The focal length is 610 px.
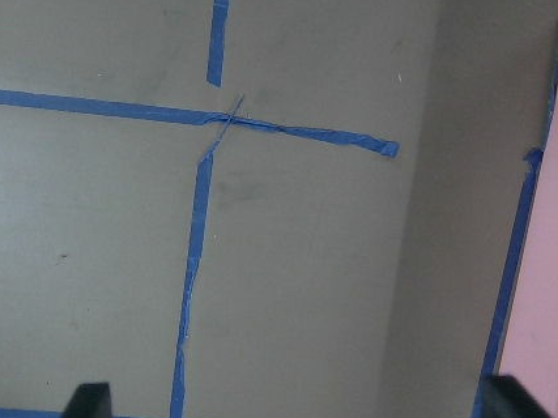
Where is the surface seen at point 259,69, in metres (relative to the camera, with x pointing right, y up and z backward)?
(-0.013, 0.095, -0.409)

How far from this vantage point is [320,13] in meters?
0.404

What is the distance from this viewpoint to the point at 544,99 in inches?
17.25

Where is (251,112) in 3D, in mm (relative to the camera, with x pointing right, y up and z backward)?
(-19, 66, -416)

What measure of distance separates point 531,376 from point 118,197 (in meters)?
0.311

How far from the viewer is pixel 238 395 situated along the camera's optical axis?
0.468 metres

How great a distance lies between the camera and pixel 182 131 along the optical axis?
1.356 feet

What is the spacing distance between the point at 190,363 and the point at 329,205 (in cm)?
15.7

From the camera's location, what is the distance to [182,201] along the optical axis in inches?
16.76

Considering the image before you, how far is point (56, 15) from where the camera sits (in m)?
0.384

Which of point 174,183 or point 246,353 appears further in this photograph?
point 246,353

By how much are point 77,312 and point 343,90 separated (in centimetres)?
24.7

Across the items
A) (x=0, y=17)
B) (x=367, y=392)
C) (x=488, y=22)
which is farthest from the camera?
(x=367, y=392)

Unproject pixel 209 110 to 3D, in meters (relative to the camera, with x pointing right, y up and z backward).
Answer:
(-0.048, 0.068, -0.412)

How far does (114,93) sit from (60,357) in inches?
7.79

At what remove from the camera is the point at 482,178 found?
1.468ft

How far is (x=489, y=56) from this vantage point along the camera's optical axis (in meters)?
0.425

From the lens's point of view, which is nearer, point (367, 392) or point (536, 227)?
point (536, 227)

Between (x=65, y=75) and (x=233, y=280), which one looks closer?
(x=65, y=75)

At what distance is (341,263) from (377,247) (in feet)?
0.093

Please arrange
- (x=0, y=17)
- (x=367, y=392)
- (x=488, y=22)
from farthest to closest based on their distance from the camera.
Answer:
(x=367, y=392) > (x=488, y=22) > (x=0, y=17)

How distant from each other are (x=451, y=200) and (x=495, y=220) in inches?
1.49

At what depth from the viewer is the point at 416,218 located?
1.474ft
